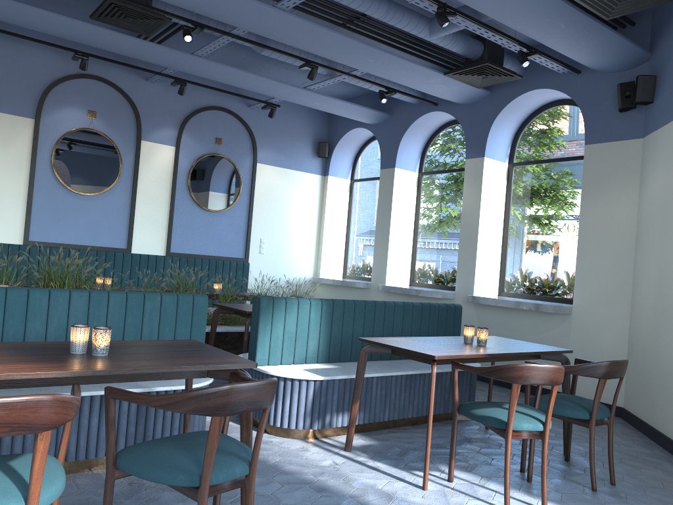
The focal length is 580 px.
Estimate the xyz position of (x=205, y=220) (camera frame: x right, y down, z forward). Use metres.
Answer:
(-1.91, -0.46, 8.47)

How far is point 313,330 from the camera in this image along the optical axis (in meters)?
4.48

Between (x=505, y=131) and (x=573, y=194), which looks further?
(x=505, y=131)

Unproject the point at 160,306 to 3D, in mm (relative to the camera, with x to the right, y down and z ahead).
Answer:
(-1133, 349, 3755)

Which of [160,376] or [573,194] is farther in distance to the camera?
[573,194]

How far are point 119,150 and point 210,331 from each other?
3.38 meters

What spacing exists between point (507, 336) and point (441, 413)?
2.18 m

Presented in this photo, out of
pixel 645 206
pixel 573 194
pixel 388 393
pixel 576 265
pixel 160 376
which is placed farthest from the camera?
pixel 573 194

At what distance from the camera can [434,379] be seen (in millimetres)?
3337

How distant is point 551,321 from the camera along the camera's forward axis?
6.22 meters

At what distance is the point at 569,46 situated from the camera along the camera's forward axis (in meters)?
5.30

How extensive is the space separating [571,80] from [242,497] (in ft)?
18.1

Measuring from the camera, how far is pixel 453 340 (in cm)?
420

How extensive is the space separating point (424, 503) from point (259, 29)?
4.36 metres

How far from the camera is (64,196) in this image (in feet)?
24.0

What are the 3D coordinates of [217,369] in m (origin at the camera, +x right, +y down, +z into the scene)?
(-0.51, 0.50, 2.50)

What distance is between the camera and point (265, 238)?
9.09 meters

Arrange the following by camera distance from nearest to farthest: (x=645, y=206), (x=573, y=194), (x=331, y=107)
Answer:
(x=645, y=206)
(x=573, y=194)
(x=331, y=107)

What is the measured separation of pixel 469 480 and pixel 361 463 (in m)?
0.66

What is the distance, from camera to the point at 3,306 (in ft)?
10.5

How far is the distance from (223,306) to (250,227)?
355 cm

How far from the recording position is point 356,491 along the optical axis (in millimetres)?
3190

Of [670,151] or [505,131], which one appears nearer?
[670,151]
